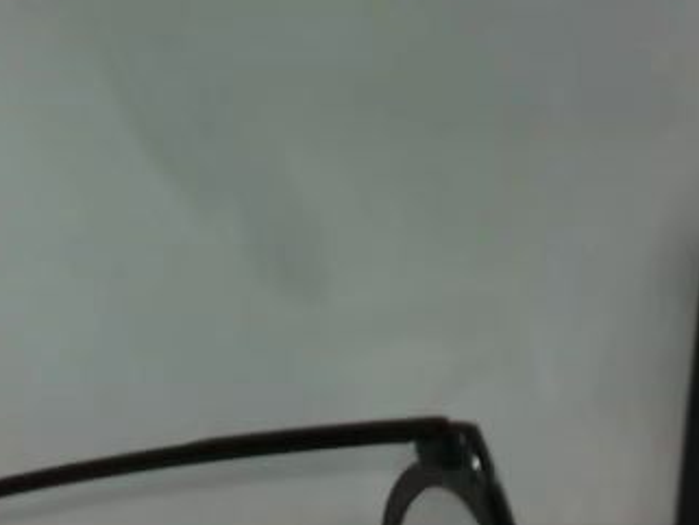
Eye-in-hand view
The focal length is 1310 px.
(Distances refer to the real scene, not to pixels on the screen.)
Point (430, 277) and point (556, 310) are 0.028 m apart.
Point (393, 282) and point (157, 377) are 0.052 m apart.
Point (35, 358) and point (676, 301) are 0.133 m apart.
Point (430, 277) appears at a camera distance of 0.264 m.
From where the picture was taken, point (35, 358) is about 0.234 m away.
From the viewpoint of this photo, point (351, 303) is 0.257 m away.
